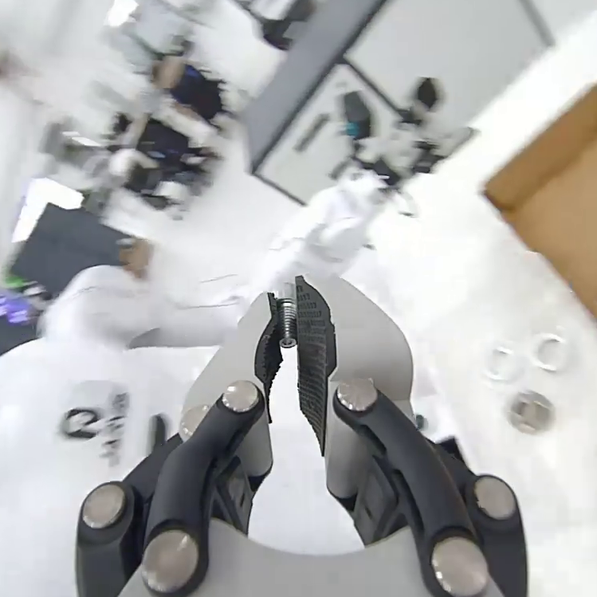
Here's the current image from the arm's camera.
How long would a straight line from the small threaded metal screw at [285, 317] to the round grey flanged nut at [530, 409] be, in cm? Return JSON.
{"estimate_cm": 48.0}
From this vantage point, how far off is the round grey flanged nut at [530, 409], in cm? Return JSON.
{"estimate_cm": 48.7}
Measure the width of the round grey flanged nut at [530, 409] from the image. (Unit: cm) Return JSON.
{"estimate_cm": 5.6}
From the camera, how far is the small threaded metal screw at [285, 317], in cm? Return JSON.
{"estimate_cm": 12.8}
